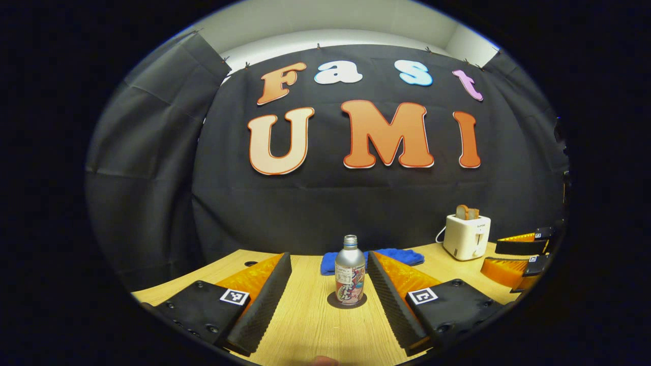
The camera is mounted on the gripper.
Question: Find the real distance, not the image one, between the spot at pixel [348, 206] and the spot at pixel [254, 220].
1) 704mm
2) 379mm
Answer: 2

Question: Find the real distance, not the image one, between the spot at pixel [361, 80] and the spot at pixel [214, 189].
1) 1854mm
2) 881mm
Answer: 2

Question: Find the real distance, not the image one, between the spot at pixel [247, 222] and the spot at pixel [444, 106].
1) 2103mm
2) 1074mm
Answer: 2

Question: What's the range from the camera to the spot at pixel [348, 206]?
1) 281mm
2) 567mm
3) 69mm
4) 140mm
Answer: 2

Question: What is the distance between the camera and the spot at pixel [247, 222]?
1) 599mm
2) 373mm
3) 961mm
4) 232mm
Answer: 1

Question: distance from camera to the spot at pixel [444, 106]?
1) 740mm
2) 377mm
3) 269mm
4) 528mm
Answer: 4

Question: Can you tell how far the spot at pixel [234, 195] is from the camera?
1) 286mm
2) 604mm
Answer: 2

Question: Compute the depth of the spot at pixel [214, 189] in camera coordinates.
1) 601mm
2) 423mm
Answer: 1

